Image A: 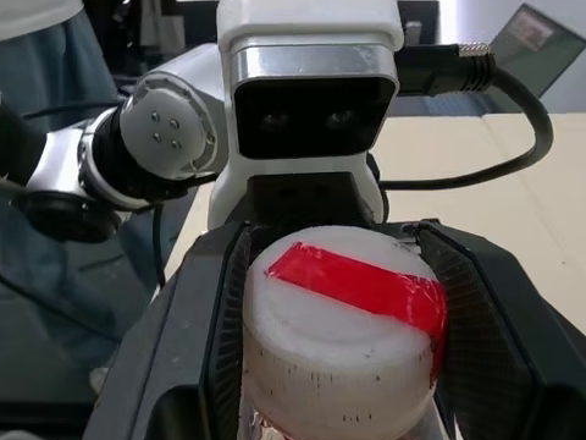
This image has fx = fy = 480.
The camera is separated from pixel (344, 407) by 7.7 cm.
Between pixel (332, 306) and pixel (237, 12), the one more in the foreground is pixel (332, 306).
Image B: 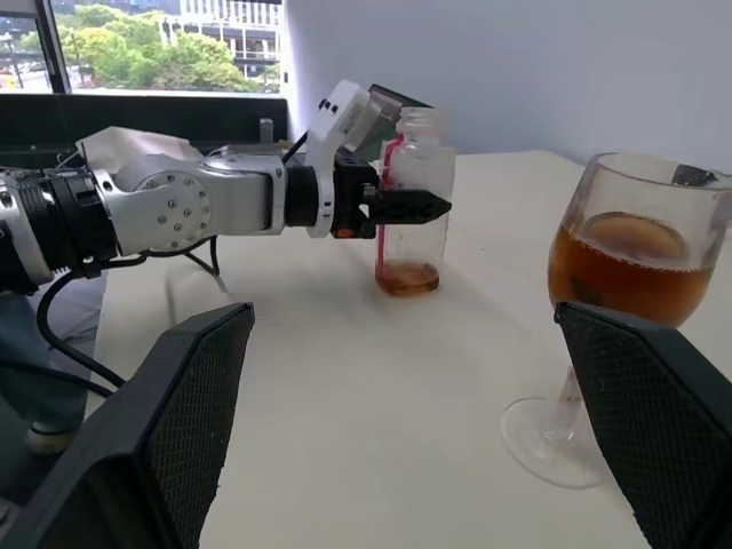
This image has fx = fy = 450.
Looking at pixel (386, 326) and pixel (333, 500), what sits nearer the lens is pixel (333, 500).
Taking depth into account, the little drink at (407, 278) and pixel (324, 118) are 15.8 cm apart.
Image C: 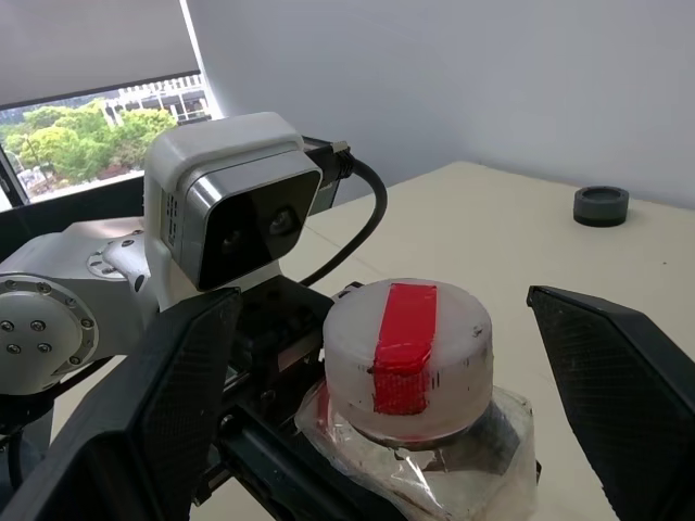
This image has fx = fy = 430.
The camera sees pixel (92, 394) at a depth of 6.4 cm.
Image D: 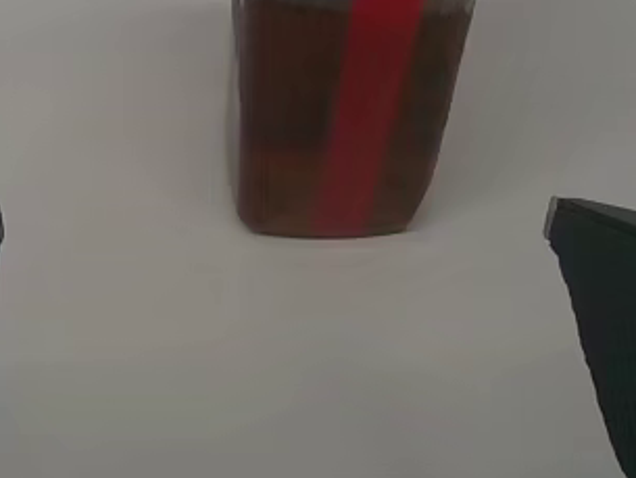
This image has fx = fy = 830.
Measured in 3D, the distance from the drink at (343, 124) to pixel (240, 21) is 2.9 cm.
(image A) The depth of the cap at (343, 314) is 8.1 cm.
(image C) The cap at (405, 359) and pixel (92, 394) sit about 5.4 cm from each other.
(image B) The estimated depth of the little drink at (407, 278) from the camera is 41.6 cm.
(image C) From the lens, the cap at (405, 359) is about 8.5 cm away.
